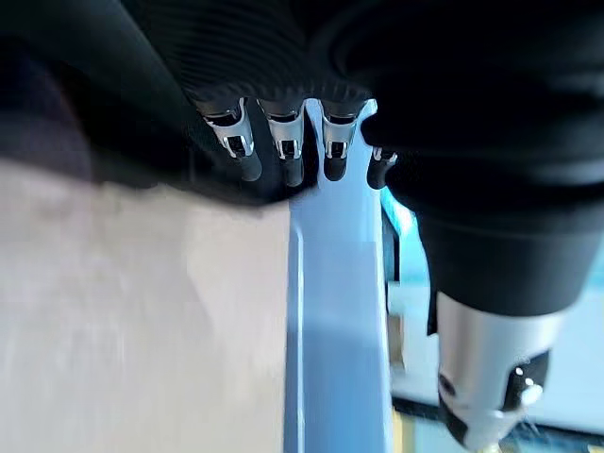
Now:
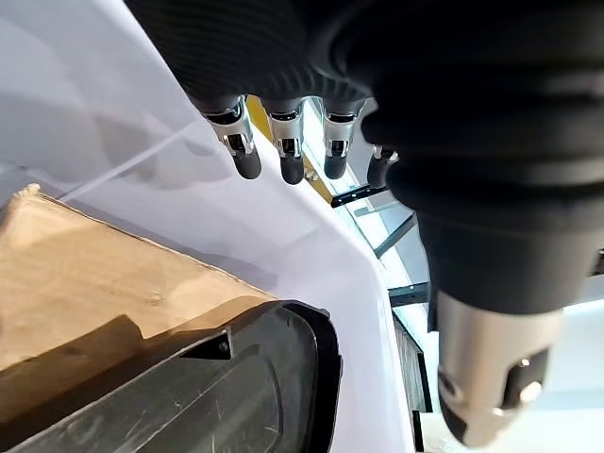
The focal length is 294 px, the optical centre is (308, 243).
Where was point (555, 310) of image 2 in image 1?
on the gripper
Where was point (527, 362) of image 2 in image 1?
on the gripper
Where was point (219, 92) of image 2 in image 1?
on the gripper
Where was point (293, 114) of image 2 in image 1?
on the gripper
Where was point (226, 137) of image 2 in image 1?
on the gripper
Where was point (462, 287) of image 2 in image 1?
on the gripper
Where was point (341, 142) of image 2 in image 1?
on the gripper
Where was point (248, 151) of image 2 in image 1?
on the gripper
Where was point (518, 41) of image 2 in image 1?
on the gripper
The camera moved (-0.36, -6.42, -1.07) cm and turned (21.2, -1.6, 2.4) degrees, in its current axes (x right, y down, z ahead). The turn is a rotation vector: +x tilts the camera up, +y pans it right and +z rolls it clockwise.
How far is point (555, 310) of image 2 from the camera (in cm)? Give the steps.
Same point in image 1: it moves with the camera, so can't triangulate
Depth ≈ 6.0 cm
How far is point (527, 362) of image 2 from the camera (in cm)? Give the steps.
Same point in image 1: it moves with the camera, so can't triangulate
Depth ≈ 6.7 cm
